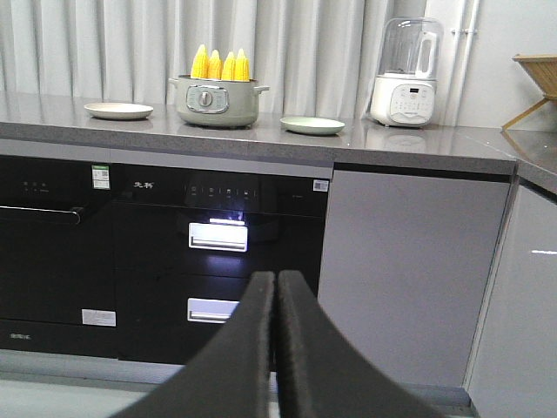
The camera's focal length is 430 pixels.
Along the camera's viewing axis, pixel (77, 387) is 1.367 meters out.
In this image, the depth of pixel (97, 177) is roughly 1.162 meters.
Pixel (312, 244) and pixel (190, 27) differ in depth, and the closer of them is pixel (312, 244).
